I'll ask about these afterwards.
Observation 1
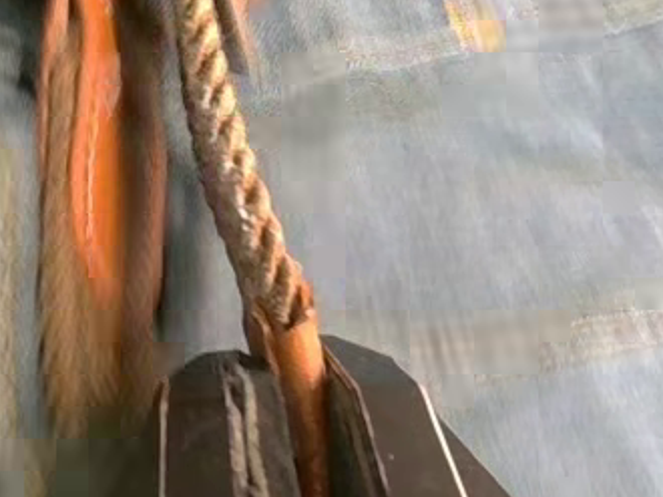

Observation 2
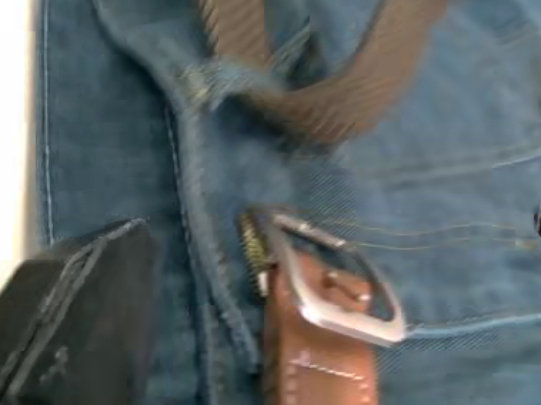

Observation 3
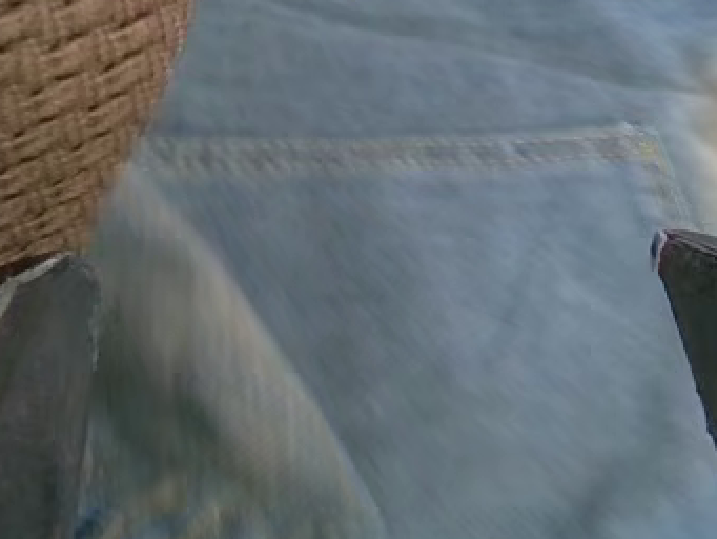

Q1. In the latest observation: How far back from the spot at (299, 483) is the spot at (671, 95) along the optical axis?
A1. 9.9 centimeters.

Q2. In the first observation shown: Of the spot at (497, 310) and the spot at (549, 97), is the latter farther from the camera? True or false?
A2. True.

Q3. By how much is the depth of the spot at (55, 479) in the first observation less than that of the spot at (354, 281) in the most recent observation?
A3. 10.5 centimeters.

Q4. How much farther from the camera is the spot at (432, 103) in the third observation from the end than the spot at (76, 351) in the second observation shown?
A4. 13.4 centimeters.

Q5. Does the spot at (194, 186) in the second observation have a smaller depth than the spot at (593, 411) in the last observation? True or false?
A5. True.

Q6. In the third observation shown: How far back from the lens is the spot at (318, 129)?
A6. 22.2 centimeters.

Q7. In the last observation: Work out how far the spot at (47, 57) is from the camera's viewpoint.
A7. 8.8 centimeters.

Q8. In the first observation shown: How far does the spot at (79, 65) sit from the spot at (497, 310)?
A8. 11.2 centimeters.

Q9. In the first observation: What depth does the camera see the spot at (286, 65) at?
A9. 17.7 centimeters.

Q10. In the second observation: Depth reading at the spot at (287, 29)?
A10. 21.2 centimeters.

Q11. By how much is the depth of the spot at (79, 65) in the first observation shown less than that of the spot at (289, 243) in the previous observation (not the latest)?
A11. 3.2 centimeters.

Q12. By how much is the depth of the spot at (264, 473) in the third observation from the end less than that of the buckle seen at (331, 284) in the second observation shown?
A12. 6.4 centimeters.

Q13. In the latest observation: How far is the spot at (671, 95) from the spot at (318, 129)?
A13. 12.0 centimeters.

